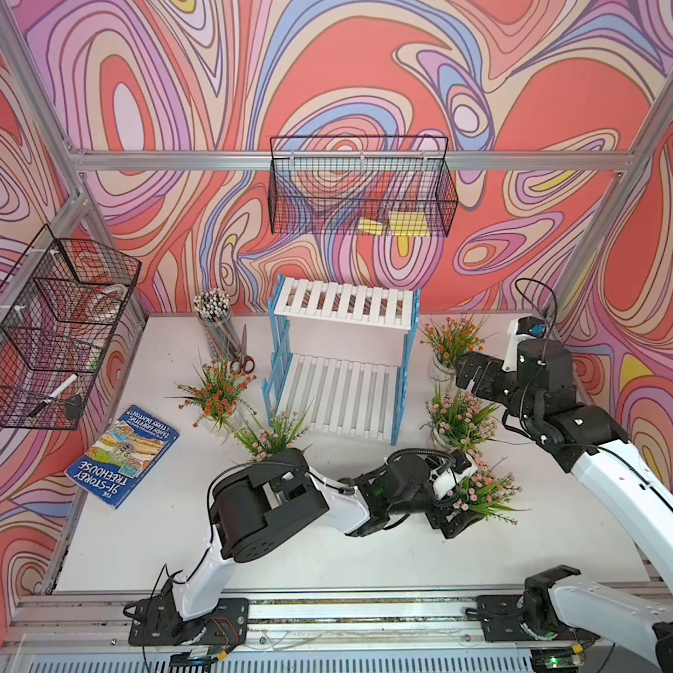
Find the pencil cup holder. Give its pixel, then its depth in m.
(211, 306), 0.986 m
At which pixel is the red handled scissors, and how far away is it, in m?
(245, 364), 1.111 m
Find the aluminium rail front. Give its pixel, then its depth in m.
(436, 638), 0.739 m
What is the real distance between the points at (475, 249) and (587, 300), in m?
0.318
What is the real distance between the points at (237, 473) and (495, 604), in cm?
55.2
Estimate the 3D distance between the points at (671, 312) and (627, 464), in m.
0.533
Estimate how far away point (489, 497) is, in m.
0.731
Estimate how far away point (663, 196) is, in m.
0.863
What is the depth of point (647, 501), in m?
0.463
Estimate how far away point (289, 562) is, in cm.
82.3
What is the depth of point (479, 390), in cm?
69.5
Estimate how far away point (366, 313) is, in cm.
85.0
